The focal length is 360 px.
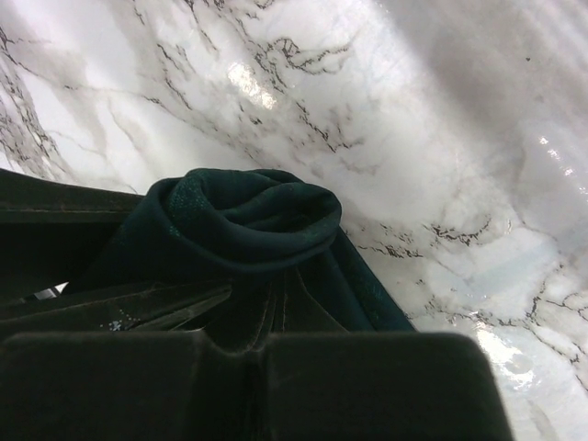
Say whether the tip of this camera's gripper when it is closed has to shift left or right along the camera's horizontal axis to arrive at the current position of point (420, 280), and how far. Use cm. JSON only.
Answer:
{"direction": "right", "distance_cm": 5.3}

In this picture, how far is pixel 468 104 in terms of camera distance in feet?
0.376

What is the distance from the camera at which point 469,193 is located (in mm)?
122

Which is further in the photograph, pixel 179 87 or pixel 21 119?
pixel 21 119

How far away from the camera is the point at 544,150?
0.111 m

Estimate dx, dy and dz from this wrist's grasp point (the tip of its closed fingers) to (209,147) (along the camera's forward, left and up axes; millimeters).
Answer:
(5, 31, 52)

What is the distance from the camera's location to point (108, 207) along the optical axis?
0.074 meters

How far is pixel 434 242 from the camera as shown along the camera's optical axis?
0.131m

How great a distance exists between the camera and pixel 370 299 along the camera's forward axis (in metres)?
0.146

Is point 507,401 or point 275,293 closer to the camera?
point 275,293

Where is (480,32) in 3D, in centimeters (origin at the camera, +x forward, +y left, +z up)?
(10.8, -5.6, 5.8)

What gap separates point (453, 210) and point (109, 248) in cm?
10.7

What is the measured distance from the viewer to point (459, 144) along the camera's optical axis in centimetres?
11.9

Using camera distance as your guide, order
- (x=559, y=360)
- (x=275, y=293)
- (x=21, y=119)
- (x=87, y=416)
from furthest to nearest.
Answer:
(x=21, y=119) > (x=559, y=360) > (x=275, y=293) > (x=87, y=416)

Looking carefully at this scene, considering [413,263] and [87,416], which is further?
[413,263]

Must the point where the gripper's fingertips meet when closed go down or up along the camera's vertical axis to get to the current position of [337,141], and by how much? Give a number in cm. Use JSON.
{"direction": "up", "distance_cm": 4.9}

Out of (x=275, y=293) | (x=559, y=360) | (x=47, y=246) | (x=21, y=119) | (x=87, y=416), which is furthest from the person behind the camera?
(x=21, y=119)

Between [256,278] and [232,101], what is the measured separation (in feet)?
0.264

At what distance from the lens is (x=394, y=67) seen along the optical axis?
0.392 ft

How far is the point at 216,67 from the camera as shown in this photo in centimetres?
14.3

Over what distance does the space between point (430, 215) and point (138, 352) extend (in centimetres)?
11.5

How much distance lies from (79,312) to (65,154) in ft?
0.529

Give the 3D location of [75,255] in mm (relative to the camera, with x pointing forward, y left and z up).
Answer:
(74, 46, -7)

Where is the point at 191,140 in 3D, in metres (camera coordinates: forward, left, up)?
(0.157, 0.046, 0.036)

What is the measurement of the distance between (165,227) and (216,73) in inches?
3.53

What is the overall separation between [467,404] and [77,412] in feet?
0.107

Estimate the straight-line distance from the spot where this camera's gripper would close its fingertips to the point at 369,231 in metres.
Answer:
0.039
